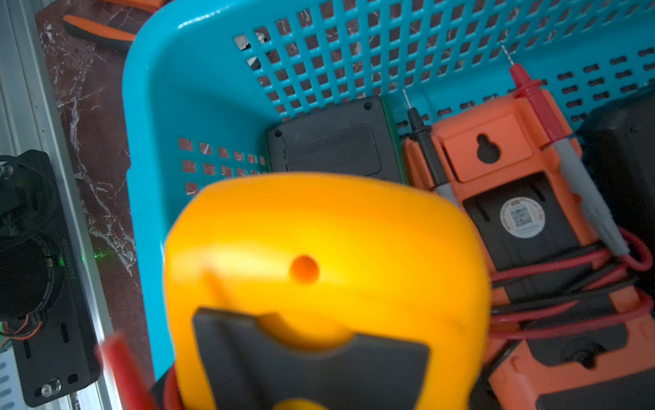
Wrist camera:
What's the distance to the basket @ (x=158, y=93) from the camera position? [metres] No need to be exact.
~0.12 m.

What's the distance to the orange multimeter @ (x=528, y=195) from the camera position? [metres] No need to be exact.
~0.16 m.

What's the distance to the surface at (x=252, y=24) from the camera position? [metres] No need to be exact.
~0.13 m.

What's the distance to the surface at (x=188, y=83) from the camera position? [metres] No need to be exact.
~0.14 m.

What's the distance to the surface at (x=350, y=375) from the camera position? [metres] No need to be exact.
~0.05 m.

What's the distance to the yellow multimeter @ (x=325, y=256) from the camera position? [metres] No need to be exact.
~0.05 m.

